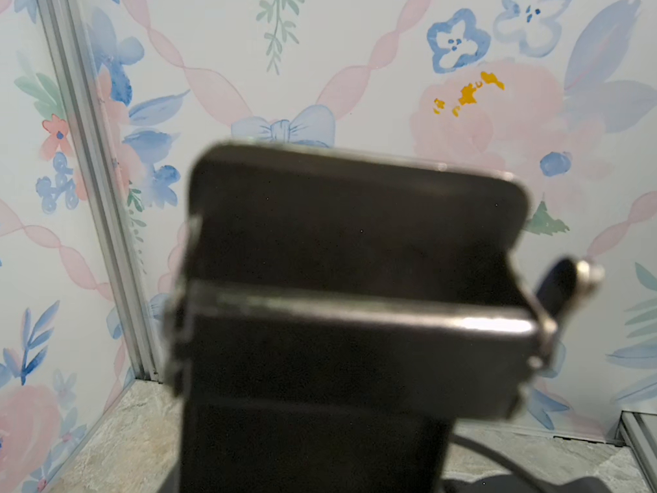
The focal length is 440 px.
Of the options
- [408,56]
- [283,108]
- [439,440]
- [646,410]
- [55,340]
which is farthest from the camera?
[646,410]

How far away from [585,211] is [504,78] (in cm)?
17.6

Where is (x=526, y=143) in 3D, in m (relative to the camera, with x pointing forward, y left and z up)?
(0.503, -0.222, 0.111)

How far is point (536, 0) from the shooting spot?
44.1 centimetres

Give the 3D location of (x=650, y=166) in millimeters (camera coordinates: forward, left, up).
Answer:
(489, -345, 83)

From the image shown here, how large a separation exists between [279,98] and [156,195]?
0.796ft

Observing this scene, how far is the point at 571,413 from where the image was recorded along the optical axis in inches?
25.35

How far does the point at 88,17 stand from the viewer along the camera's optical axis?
21.26 inches

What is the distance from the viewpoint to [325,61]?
0.507 m

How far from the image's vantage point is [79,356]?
2.045ft

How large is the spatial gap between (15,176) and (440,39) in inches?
20.68

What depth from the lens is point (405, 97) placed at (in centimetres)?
50.6

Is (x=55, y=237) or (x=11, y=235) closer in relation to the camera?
(x=11, y=235)

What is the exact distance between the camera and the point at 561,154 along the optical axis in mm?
501

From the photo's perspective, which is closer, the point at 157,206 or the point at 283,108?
the point at 283,108

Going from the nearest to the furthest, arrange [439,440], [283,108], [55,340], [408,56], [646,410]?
[439,440] → [408,56] → [283,108] → [55,340] → [646,410]

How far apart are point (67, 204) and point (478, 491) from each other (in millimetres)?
610

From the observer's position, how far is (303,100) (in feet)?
1.748

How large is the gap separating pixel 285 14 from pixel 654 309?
551 mm

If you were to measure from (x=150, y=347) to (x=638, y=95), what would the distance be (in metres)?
0.753

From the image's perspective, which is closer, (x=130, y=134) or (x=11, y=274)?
(x=11, y=274)

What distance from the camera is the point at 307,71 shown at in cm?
51.6

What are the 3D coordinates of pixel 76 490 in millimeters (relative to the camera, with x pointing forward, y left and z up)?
(540, 316, -283)
